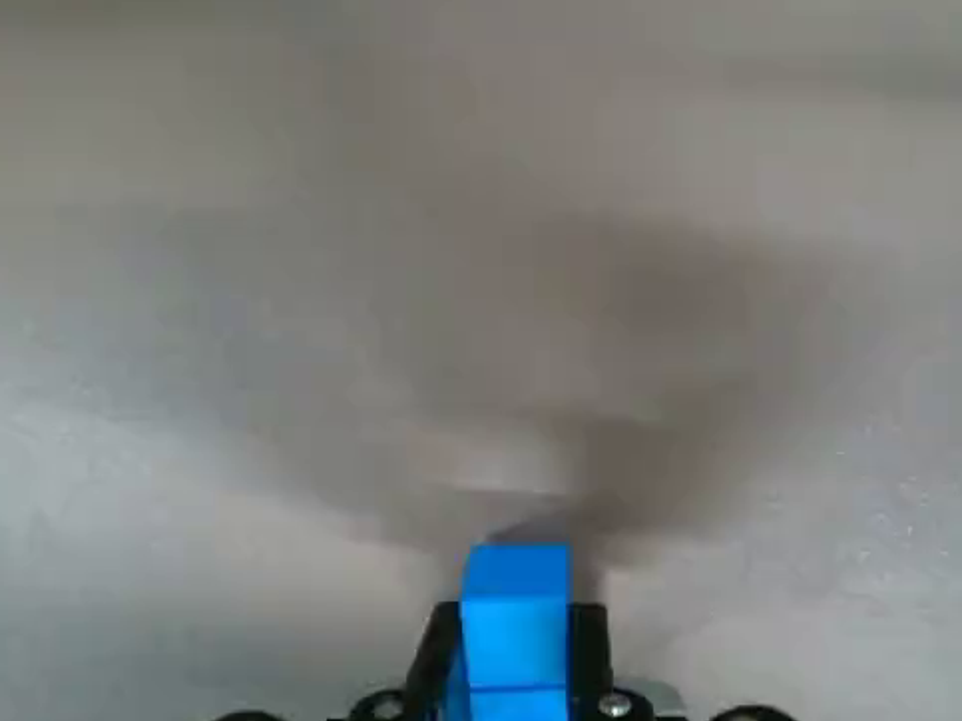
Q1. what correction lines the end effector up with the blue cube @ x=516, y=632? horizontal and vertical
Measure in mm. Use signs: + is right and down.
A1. -1, -9

